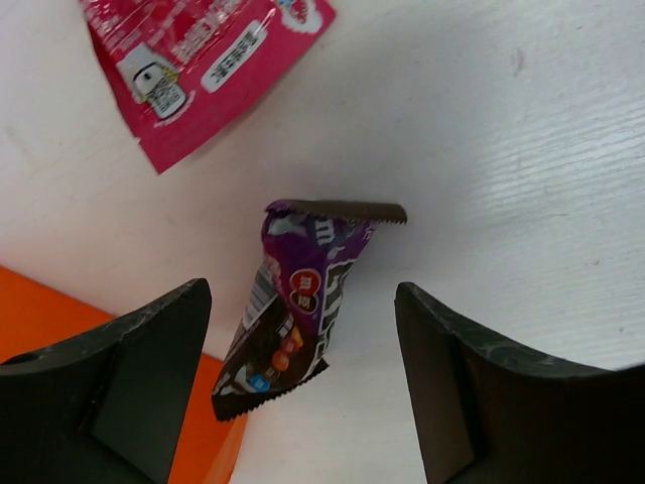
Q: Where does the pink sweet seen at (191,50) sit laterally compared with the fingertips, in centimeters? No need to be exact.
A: 4 cm left.
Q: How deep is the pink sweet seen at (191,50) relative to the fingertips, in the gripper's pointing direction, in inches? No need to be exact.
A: 3 in.
